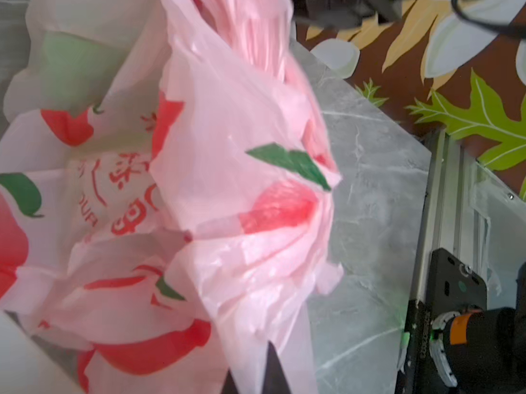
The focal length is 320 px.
(1) how much left or right till im lined up with the twisted handles at pixel (237, 11)
Solution: left by 6mm
(2) From the camera, how far is the twisted handles at pixel (237, 11)?
Solution: roughly 120mm
